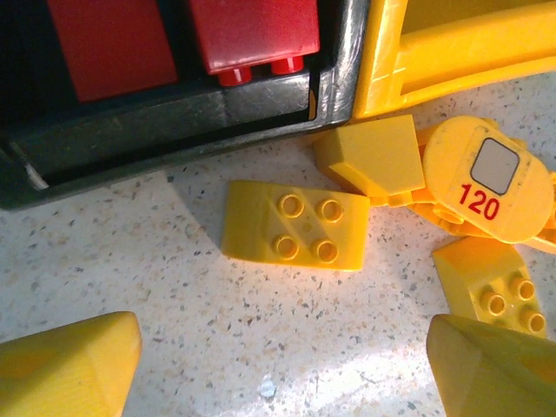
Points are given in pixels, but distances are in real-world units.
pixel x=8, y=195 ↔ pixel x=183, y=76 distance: 6.4 centimetres
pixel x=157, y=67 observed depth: 10.7 centimetres
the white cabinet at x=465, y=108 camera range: not in the image
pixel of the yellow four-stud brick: x=295, y=226
